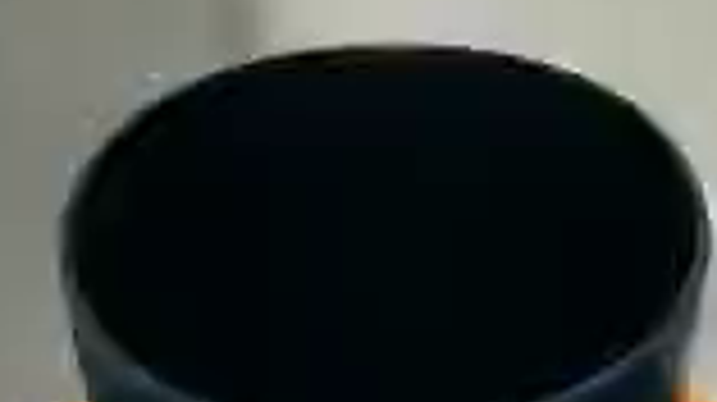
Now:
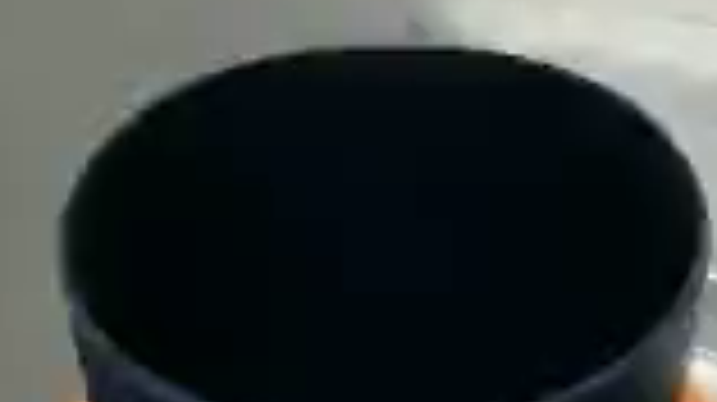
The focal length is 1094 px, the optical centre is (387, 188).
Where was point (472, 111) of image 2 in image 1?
moved
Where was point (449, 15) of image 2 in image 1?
hidden
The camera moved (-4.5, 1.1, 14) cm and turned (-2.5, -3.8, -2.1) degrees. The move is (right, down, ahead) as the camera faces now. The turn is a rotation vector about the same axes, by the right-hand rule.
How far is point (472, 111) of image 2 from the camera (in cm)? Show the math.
Same point in image 1: it moved, so can't triangulate
Estimated depth ≈ 15.4 cm
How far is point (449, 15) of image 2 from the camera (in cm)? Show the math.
Same point in image 1: hidden, so can't triangulate
Estimated depth ≈ 45.0 cm
